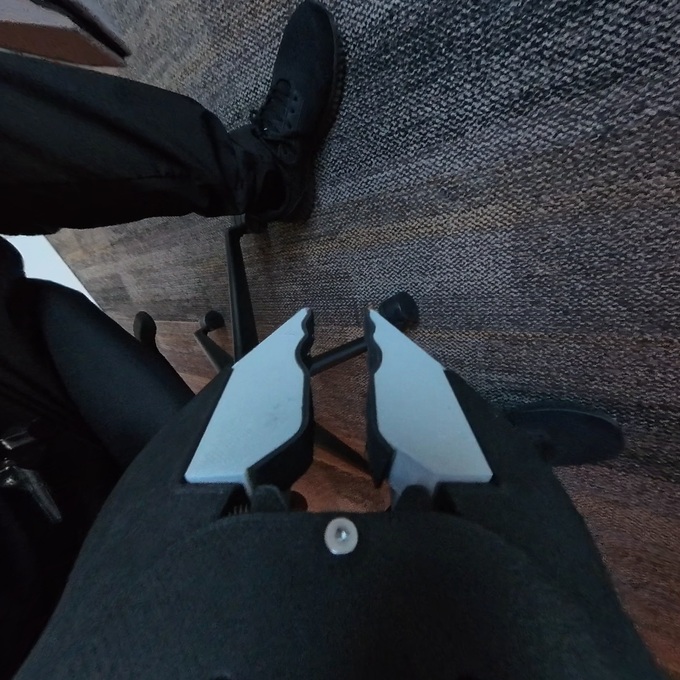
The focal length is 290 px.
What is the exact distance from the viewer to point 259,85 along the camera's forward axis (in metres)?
0.506

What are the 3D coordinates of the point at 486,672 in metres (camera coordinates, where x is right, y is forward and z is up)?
(0.019, 0.037, -0.043)

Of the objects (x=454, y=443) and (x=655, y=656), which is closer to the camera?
(x=454, y=443)

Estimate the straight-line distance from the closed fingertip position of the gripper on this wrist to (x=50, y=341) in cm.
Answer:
33.1

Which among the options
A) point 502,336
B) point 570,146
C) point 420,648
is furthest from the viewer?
point 502,336

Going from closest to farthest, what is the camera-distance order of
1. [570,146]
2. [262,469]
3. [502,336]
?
[262,469]
[570,146]
[502,336]

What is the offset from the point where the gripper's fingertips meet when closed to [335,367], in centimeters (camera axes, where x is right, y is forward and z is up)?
(-1.1, 57.0, -8.4)

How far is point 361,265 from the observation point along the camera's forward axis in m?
0.558

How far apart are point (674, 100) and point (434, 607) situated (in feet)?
1.617

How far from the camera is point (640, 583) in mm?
543

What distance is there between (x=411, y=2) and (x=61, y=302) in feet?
1.801

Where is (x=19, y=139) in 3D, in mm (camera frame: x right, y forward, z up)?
(-302, 269, 189)

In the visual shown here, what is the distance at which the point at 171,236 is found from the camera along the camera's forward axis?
85.3 centimetres

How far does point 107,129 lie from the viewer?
0.307 m

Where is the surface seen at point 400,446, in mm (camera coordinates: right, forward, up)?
(15, 70, -26)

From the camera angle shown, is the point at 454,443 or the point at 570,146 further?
the point at 570,146

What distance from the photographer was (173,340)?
1.176 metres

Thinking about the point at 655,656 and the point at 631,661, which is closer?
the point at 631,661

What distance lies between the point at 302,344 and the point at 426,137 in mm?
443

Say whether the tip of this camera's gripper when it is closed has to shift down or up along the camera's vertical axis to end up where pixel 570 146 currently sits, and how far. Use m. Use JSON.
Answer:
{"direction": "up", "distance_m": 0.216}

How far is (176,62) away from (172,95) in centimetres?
34.9

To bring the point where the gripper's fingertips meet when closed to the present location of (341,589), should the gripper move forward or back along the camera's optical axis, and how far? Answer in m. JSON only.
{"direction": "back", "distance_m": 0.109}

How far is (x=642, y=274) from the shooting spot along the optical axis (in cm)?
35.5

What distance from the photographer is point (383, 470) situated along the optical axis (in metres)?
0.073

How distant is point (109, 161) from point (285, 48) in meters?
0.294

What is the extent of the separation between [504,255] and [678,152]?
18.2cm

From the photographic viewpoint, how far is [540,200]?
14.75 inches
